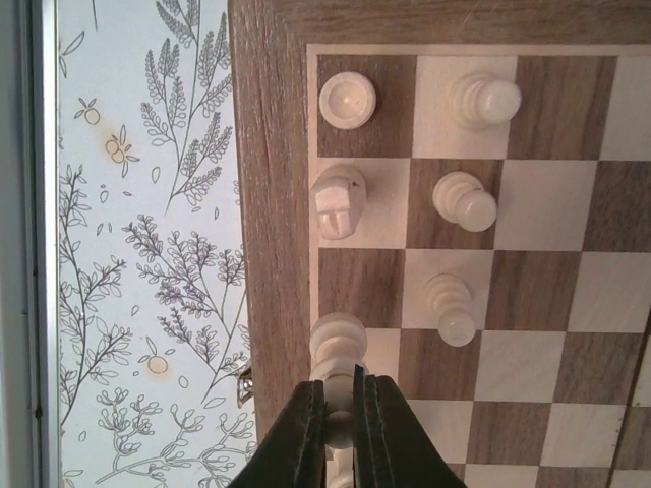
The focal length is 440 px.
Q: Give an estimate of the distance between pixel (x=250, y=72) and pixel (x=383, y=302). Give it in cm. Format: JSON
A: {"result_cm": 8.8}
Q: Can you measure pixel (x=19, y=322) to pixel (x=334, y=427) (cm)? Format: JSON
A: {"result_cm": 18.1}
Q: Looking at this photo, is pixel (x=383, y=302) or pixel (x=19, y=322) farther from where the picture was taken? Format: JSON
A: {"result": "pixel (x=19, y=322)"}
